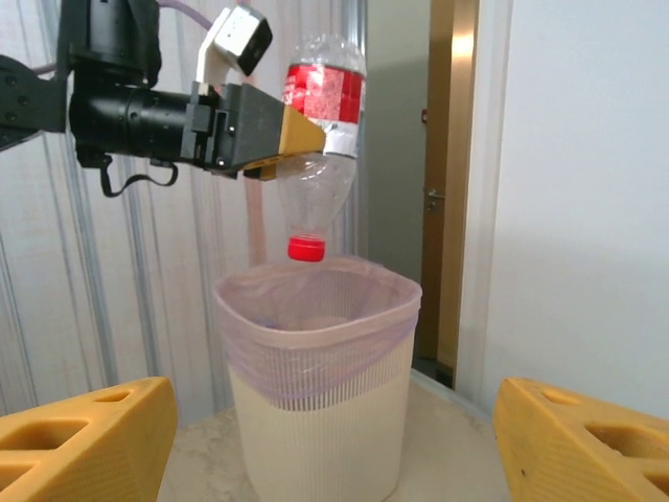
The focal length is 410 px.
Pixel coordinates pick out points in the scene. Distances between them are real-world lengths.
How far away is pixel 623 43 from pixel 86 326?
36.07 inches

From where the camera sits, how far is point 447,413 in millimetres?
762

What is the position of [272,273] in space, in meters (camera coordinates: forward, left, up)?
(0.651, 0.094, -0.039)

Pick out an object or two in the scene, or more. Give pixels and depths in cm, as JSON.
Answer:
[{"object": "bin", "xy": [314, 387], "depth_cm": 45.3}]

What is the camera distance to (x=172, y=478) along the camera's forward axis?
0.622 meters

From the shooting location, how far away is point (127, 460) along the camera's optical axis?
75 millimetres

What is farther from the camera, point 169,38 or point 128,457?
point 169,38

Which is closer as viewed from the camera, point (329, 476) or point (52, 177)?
point (329, 476)

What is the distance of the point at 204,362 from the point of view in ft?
2.684

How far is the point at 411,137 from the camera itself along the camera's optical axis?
2509mm

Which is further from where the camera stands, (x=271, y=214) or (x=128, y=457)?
(x=271, y=214)

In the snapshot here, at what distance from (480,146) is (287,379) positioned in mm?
567

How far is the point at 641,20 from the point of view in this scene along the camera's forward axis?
54.3 centimetres

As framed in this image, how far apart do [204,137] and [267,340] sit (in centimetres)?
22.0

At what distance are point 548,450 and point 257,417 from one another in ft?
1.508

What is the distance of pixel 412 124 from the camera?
8.167 feet

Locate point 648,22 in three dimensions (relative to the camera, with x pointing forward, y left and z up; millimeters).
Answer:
(538, -415, 296)

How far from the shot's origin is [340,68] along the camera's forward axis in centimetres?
31.1
